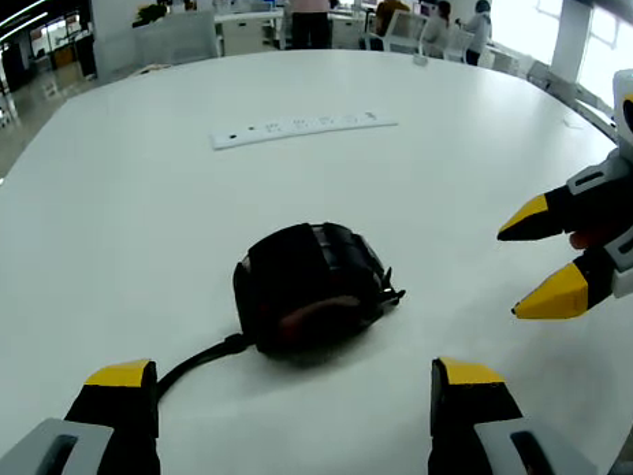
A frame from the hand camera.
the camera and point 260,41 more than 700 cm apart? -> No
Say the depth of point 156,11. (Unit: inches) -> About 96.8 in
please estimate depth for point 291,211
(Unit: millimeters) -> About 289 mm
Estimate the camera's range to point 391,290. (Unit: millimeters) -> About 218 mm
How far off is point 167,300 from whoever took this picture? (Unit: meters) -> About 0.209 m
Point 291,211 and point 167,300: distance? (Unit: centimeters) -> About 14.7 cm
